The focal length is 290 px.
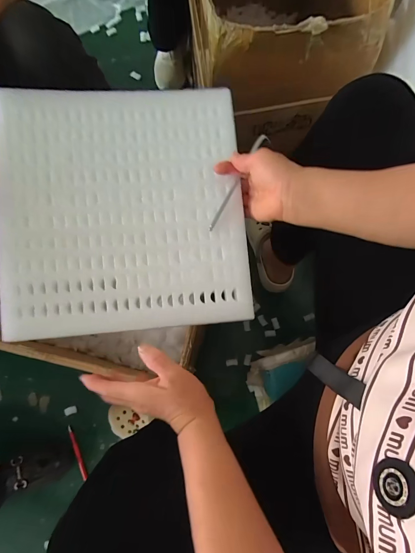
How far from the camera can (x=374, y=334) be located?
12.48 inches

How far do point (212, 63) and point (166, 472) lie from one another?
720 mm

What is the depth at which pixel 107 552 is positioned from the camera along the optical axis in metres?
0.308

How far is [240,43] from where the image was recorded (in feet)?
1.769

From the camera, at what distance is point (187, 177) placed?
1.449 feet

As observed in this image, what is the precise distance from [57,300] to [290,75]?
0.587 m

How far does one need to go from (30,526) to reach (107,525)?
1.606ft

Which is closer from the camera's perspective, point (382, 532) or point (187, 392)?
point (382, 532)

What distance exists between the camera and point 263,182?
1.284ft

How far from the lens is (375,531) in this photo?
0.172 m

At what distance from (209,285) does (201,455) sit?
0.716 ft

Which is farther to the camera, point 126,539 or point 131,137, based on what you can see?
point 131,137

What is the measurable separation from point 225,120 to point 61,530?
58.7 cm

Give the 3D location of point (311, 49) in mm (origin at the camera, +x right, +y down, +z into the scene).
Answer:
(182, -385, 568)

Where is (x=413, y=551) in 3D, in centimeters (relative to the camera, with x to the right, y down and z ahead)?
(12.0, 16.1, 14.8)

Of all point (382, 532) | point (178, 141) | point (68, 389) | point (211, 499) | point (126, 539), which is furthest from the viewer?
point (68, 389)

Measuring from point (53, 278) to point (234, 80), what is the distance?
0.493 metres

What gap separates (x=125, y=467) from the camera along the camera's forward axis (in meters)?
0.473

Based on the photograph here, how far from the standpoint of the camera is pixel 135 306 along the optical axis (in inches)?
16.26

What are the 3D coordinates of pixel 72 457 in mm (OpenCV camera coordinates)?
(-328, 442, 666)

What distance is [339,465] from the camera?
287 mm

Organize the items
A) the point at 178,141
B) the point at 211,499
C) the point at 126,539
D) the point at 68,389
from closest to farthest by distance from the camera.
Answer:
the point at 211,499, the point at 126,539, the point at 178,141, the point at 68,389

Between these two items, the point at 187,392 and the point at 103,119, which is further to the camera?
the point at 103,119
